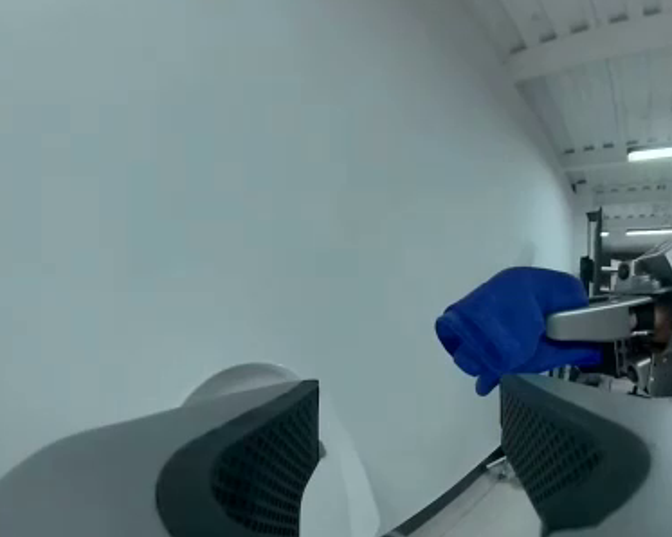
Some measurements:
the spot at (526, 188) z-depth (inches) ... 55.0
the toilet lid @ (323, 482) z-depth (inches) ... 19.4
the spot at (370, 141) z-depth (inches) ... 27.2
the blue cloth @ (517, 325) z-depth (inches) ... 7.2
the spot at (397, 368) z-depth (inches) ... 29.0
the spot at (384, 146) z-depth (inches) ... 28.3
